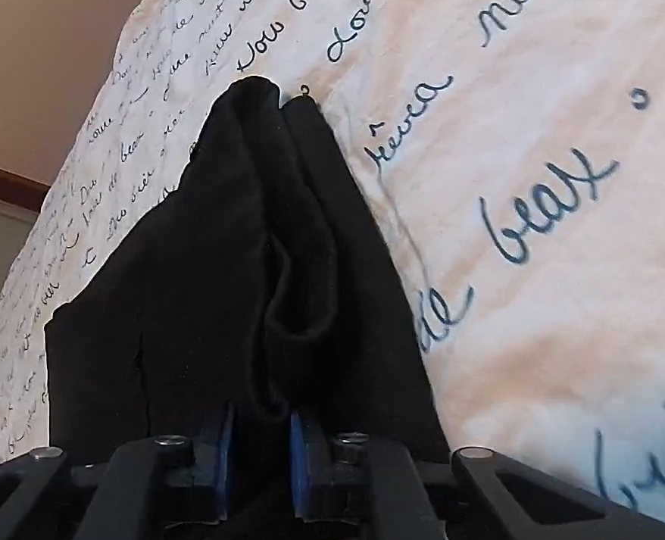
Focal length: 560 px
Find the depth of the point at (335, 282). I need it in cm. Round it. Number only. 16
If I'm looking through this camera, how far away is the point at (281, 248) in cm? Round it. Number only. 18
Ranking the point at (193, 294) and the point at (519, 108) by distance from the camera, which comes out farther? point at (193, 294)
How far apart, point to point, are the point at (281, 248) and the point at (45, 157) in cm? Round it. Number only. 167
For this image, is the camera closer to the point at (386, 41) or not, when compared with the point at (521, 91)? (Y/N) N.
